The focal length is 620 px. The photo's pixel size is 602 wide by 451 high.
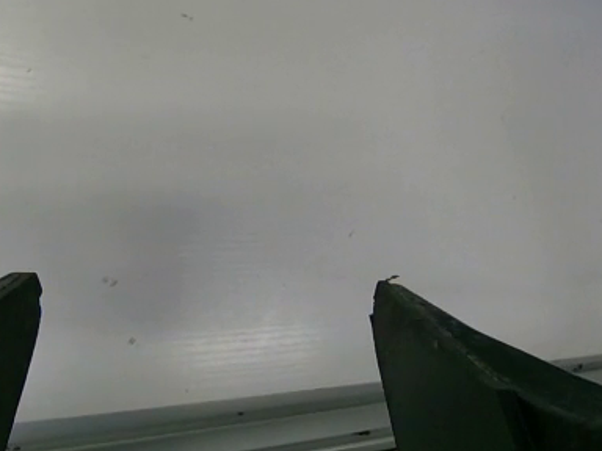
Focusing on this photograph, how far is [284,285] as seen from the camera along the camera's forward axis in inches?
16.11

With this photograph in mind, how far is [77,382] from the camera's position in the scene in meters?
0.354

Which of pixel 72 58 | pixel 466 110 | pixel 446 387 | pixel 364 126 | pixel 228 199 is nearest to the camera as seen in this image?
pixel 446 387

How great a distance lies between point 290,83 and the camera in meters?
0.388

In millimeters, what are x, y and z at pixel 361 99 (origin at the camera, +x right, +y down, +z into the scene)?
(39, -83, 414)

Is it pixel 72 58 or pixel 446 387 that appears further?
pixel 72 58

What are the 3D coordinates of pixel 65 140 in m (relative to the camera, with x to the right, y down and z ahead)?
(-0.131, -0.047, 0.329)

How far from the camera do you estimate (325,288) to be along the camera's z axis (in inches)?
16.72

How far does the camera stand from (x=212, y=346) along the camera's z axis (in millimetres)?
391

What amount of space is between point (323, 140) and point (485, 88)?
0.137 metres

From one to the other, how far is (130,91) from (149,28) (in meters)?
0.037

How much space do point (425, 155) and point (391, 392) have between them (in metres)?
0.330

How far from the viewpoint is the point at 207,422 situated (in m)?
0.406

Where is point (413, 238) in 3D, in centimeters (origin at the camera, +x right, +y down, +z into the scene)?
(7.9, 1.0, 45.2)

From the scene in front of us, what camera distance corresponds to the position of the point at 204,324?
38.6cm

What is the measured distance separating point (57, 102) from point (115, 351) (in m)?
0.150

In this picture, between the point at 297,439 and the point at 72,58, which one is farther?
the point at 297,439

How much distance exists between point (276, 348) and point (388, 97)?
18.4 centimetres

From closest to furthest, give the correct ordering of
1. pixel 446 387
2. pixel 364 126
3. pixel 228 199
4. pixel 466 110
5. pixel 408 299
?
pixel 446 387 → pixel 408 299 → pixel 228 199 → pixel 364 126 → pixel 466 110

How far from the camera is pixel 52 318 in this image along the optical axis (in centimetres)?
34.1

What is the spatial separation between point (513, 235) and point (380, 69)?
0.579 ft

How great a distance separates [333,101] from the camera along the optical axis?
0.404m

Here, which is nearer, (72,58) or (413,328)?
(413,328)
